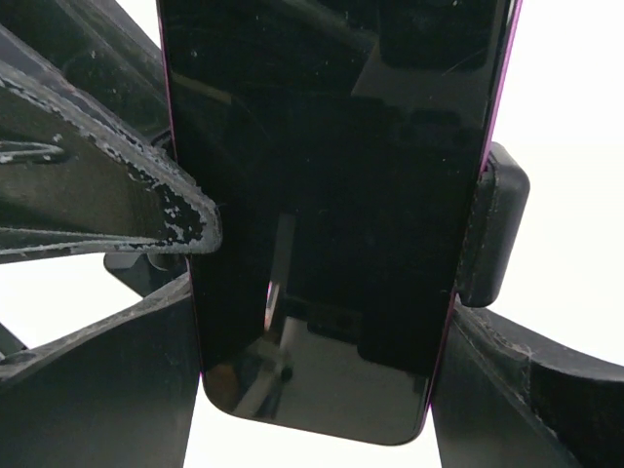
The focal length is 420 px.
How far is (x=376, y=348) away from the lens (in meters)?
0.11

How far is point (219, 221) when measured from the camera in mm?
99

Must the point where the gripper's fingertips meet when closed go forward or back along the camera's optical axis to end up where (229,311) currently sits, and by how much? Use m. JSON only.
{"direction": "back", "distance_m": 0.037}

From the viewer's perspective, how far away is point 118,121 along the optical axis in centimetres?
8.9

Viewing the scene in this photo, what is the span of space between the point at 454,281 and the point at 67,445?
0.266ft

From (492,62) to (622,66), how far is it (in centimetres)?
34.0

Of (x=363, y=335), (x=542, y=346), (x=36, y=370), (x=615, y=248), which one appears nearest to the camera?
(x=36, y=370)

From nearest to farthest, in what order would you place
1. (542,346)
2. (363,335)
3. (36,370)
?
(36,370)
(542,346)
(363,335)

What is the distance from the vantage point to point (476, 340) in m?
0.09

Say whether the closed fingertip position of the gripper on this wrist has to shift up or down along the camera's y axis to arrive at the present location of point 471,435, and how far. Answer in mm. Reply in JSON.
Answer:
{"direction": "down", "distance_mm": 29}

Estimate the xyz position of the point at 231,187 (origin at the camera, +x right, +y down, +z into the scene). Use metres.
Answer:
(-0.018, -0.011, 0.097)

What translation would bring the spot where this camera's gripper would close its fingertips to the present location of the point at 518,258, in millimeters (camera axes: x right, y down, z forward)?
(151, 1, 156)

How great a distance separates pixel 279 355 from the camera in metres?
0.12

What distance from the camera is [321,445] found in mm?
300

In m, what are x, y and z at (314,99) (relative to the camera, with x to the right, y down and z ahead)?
(0.001, -0.027, 0.085)

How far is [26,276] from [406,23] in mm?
381

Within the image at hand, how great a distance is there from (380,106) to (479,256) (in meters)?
0.04

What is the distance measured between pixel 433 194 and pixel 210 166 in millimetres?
50

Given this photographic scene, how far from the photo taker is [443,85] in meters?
0.08

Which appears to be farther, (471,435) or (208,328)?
(208,328)

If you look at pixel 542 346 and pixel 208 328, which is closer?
pixel 542 346

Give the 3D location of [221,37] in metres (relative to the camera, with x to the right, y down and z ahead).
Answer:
(-0.018, -0.039, 0.083)

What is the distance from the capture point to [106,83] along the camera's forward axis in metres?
0.10

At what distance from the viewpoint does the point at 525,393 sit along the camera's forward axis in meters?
0.07

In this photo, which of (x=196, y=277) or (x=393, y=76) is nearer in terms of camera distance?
(x=393, y=76)

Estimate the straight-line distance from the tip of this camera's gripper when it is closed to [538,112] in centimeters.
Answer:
27.3

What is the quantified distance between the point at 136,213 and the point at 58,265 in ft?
1.02
